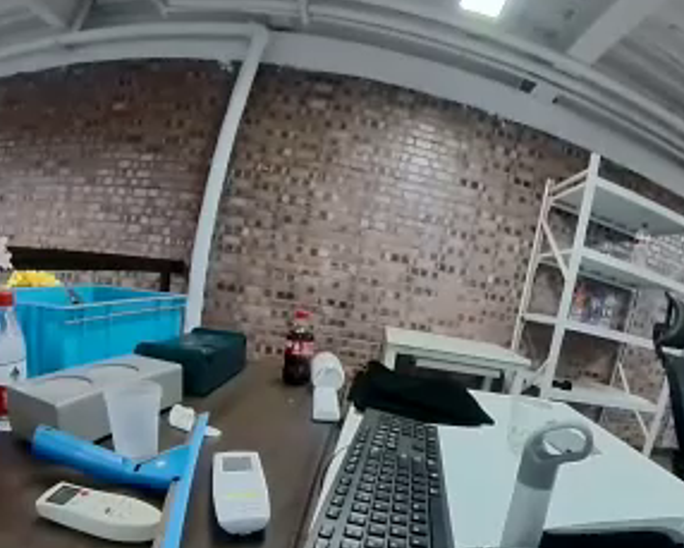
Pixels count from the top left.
The range from the camera to the point at 448,405 is 0.67m.
Ranking the point at 391,484 and the point at 369,329 by depth, the farther comes out as the point at 369,329.
The camera is separated from the point at 254,319 by 2.39m.
